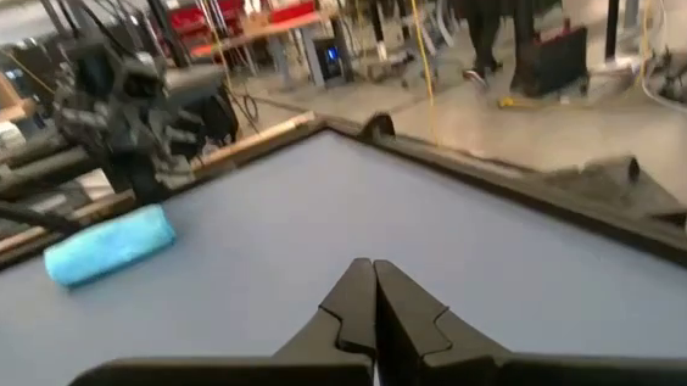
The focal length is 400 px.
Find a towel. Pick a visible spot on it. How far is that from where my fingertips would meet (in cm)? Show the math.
Where the fingertips would meet: pixel (368, 277), depth ~ 10.9 cm
Towel: pixel (110, 246), depth ~ 51.0 cm
Ahead = object depth - fingertip depth = 51.0 - 10.9 = 40.1 cm
Right of the fingertips ~ -29.5 cm
Down from the fingertips ~ 2.8 cm
Straight-line distance = sqrt(ahead**2 + right**2 + down**2) = sqrt(40.1**2 + (-29.5)**2 + 2.8**2) = 49.9 cm
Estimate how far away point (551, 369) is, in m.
0.035
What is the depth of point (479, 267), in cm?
37.9
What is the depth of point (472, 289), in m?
0.356
